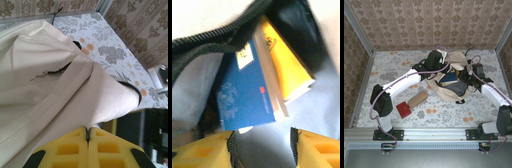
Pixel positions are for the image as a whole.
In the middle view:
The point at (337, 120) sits 6.9 in from the camera.
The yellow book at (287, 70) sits 6.4 in from the camera.
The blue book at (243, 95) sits 7.5 in from the camera.
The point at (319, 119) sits 7.5 in from the camera.
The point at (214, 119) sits 11.9 in from the camera.
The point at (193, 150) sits 2.7 in from the camera.
